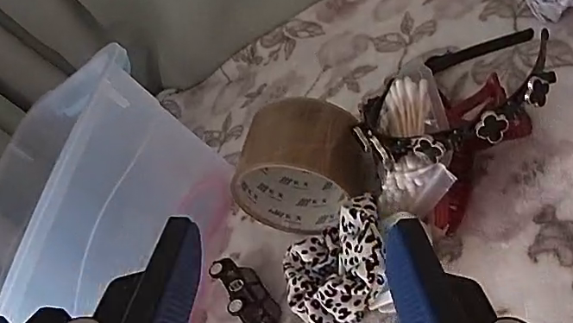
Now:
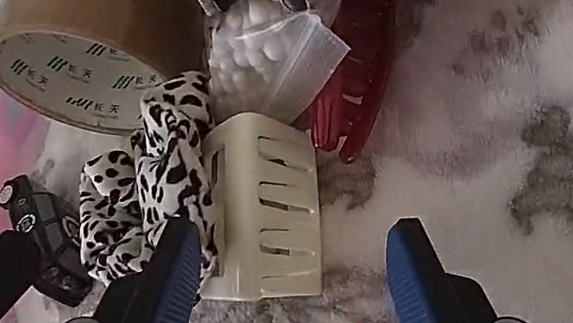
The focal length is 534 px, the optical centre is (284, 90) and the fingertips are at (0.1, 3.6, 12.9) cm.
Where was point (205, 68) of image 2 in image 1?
[376, 190]
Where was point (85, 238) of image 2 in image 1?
[294, 286]
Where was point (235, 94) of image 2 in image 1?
[393, 204]
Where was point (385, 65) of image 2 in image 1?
[468, 190]
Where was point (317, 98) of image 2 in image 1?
[436, 206]
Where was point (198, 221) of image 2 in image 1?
[377, 274]
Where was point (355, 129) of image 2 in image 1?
[453, 222]
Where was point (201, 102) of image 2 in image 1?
[374, 208]
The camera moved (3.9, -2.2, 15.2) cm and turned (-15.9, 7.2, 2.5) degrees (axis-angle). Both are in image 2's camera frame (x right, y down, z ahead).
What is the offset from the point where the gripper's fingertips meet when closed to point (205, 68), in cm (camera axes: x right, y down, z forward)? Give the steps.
Match in image 1: (376, 190)
Lens distortion: small
Without the rotation = (376, 190) rotated by (15.9, -7.2, -2.5) degrees = (308, 37)
Shift in x = 308 - 205 = 103 px
Pixels from centre = 308 - 284 = 24 px
Depth = (focal length * move right - pixels from centre * move ahead) / shift = (534 * 3.9 - 24 * 15.2) / 103 = (2082.6 - 364.8) / 103 = 1717.8 / 103 = 16.7 cm
Right of the camera = (x - centre x) * depth / focal length = (205 - 284) * 16.7 / 534 = -2.5 cm
Down from the camera = (y - centre y) * depth / focal length = (68 - 90) * 16.7 / 534 = -0.7 cm
From the fingertips = (right, down, depth) - fingertips = (-2.5, -0.7, 16.7) - (0.1, 3.6, 12.9) = (-2.6, -4.3, 3.8) cm
Between the fingers? no
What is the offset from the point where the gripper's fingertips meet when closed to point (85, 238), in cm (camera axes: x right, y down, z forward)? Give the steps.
Match in image 1: (294, 286)
Lens distortion: too large to triangulate
Depth by eye ≈ 17.4 cm
Right of the camera ≈ -7.0 cm
Down from the camera ≈ 5.2 cm
From the fingertips = (right, down, depth) - fingertips = (-7.0, 5.2, 17.4) - (0.1, 3.6, 12.9) = (-7.1, 1.6, 4.5) cm
Between the fingers? no
